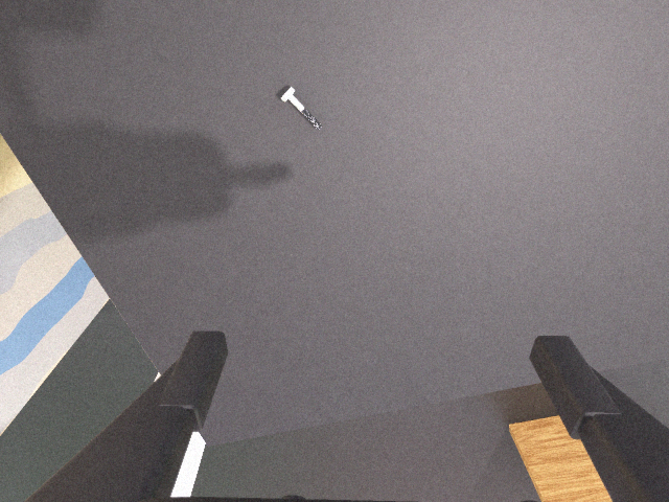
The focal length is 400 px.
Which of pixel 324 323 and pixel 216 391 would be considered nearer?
pixel 324 323

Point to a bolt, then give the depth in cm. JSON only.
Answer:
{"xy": [300, 107], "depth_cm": 24.3}

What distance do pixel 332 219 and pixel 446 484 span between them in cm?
157.6

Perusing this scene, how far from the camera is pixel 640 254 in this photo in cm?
30.7

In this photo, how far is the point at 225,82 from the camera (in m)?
0.242

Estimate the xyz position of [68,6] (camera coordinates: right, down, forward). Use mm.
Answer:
(-147, -135, 222)

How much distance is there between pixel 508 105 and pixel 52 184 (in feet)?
0.997

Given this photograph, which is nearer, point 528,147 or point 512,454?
point 528,147

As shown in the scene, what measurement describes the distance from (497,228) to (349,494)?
1.552 metres

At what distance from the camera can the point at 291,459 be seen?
141.6cm

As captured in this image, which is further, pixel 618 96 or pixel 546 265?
pixel 546 265

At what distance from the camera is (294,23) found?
0.228 m

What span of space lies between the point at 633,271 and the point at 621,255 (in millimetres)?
21

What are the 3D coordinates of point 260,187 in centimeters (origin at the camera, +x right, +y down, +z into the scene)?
(-5.1, -4.3, 27.5)

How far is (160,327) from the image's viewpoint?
0.333 m

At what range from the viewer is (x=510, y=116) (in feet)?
0.837

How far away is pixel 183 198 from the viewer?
27.8 centimetres

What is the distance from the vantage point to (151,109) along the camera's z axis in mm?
249
